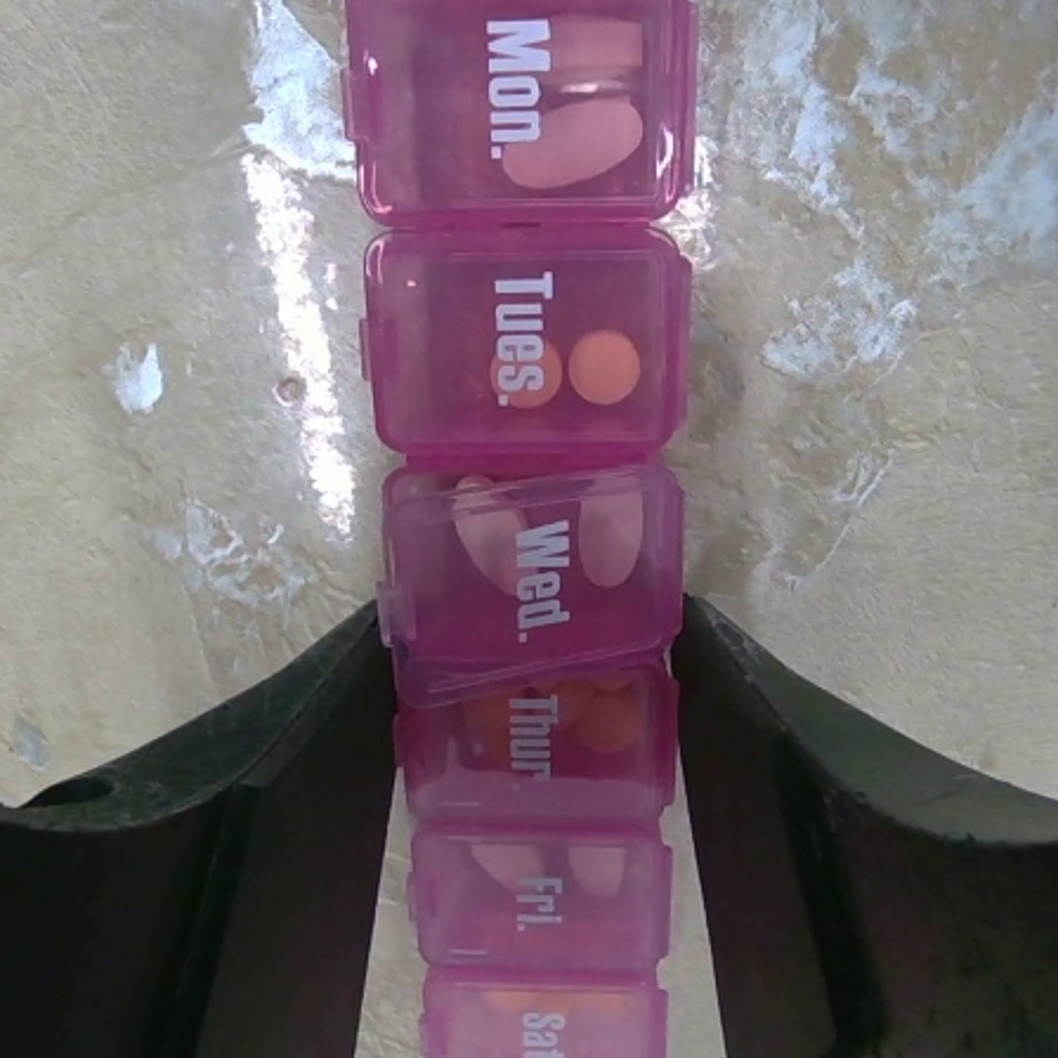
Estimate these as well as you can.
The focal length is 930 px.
(1) How wide is the pink pill organiser seen at (x=513, y=338), so I know how far to open the claw? (in mm)
Solution: 27
(2) Tell me the actual length of the pink pill organiser seen at (x=513, y=338). (in mm)
Solution: 40
